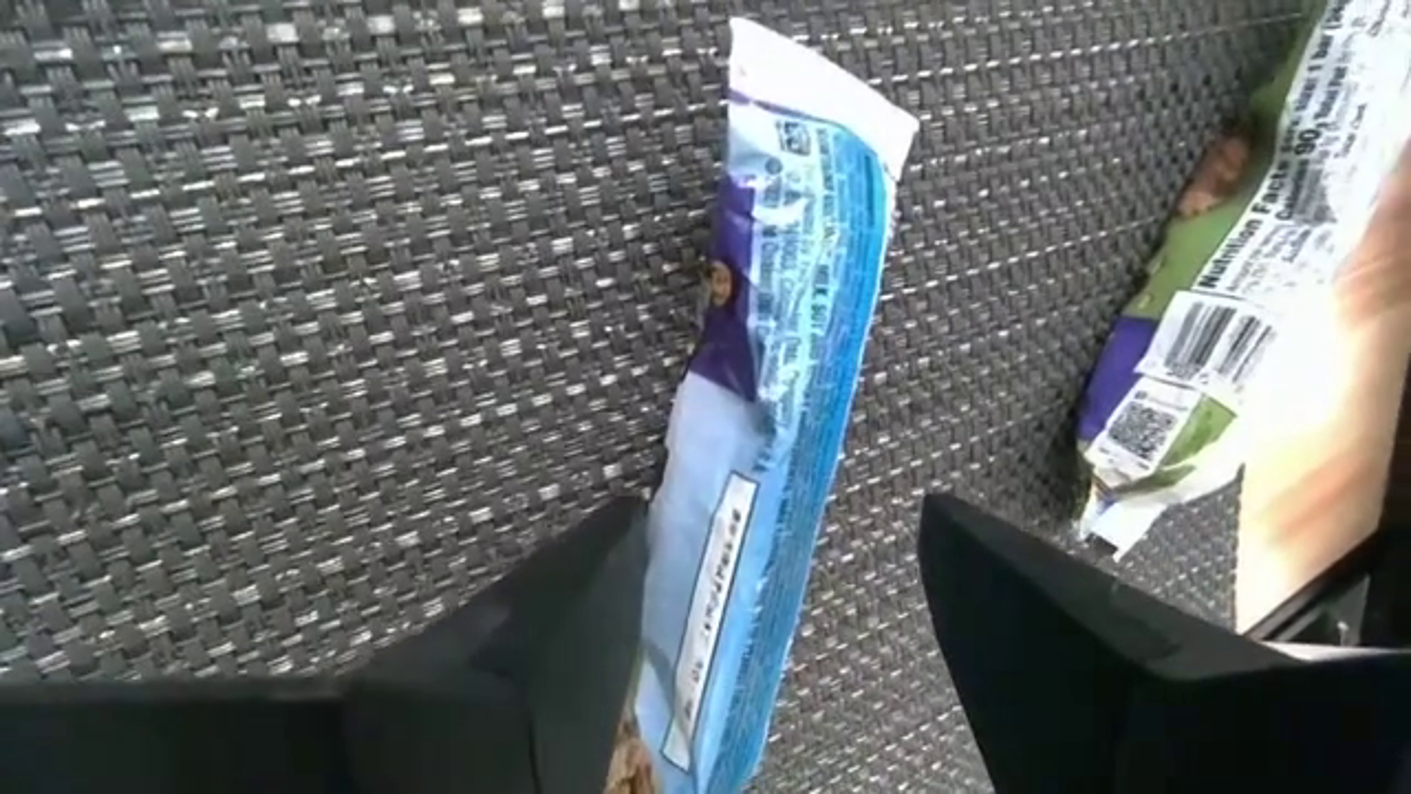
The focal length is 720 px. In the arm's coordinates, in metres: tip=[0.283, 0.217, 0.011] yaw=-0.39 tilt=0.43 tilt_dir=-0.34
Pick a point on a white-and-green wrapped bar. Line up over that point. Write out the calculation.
White-and-green wrapped bar: pixel (1246, 290)
Going straight down, the gripper lands at: (714, 460)
Error right in the image ≈ 0.110 m
Error up in the image ≈ 0.027 m
Image right, in the arm's axes = (cos(yaw), sin(yaw)) = (cos(-0.39), sin(-0.39)) = (0.925, -0.380)
Image up, in the arm's axes = (-sin(yaw), cos(yaw)) = (0.380, 0.925)
Move = error right × image right + error up × image up = 0.110 × (0.925, -0.380) + 0.027 × (0.380, 0.925) = (0.112, -0.017) m
New position = tip + move = (0.283, 0.217) + (0.112, -0.017) = (0.395, 0.200) m
Length of the move = √(0.112² + (-0.017)²) = 0.113 m
Lined up to begin with (within 0.02 m)? 0.113 ≥ 0.02, so no
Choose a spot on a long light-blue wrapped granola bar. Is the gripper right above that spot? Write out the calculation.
Long light-blue wrapped granola bar: pixel (777, 420)
Going straight down, the gripper lands at: (714, 460)
Error right in the image ≈ -0.004 m
Error up in the image ≈ 0.018 m
Image right, in the arm's axes = (cos(yaw), sin(yaw)) = (cos(-0.39), sin(-0.39)) = (0.925, -0.380)
Image up, in the arm's axes = (-sin(yaw), cos(yaw)) = (0.380, 0.925)
Move = error right × image right + error up × image up = -0.004 × (0.925, -0.380) + 0.018 × (0.380, 0.925) = (0.003, 0.018) m
New position = tip + move = (0.283, 0.217) + (0.003, 0.018) = (0.286, 0.235) m
Length of the move = √(0.003² + 0.018²) = 0.018 m
Lined up (within 0.02 m)? 0.018 < 0.02, so yes
